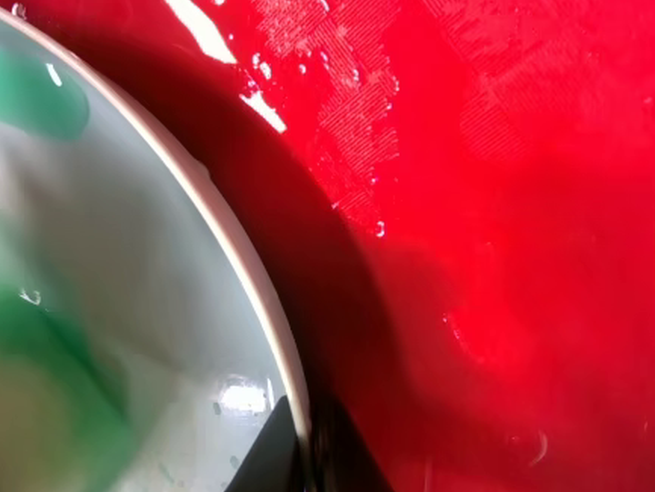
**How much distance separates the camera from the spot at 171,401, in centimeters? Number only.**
10.6

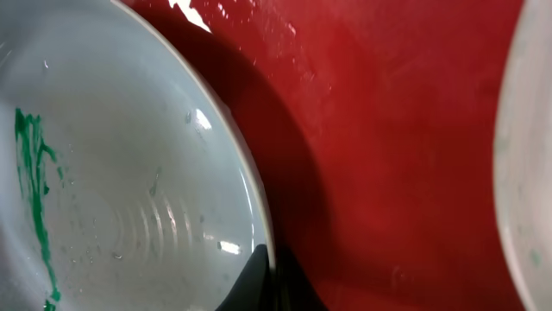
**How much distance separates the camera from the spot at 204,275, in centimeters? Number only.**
10.8

